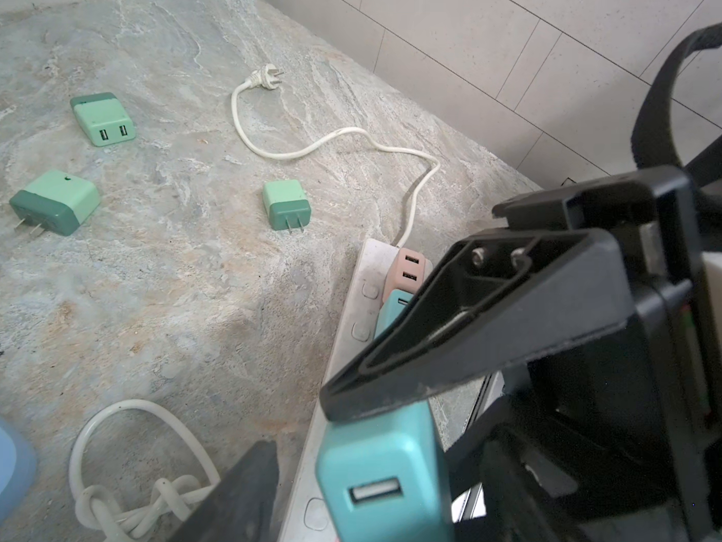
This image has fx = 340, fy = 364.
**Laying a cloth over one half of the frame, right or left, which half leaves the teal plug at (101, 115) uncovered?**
right

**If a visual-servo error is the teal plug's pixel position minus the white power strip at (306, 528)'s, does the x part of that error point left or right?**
left

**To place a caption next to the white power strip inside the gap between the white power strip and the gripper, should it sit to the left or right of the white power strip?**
right

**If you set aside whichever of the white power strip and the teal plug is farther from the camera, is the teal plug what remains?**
no

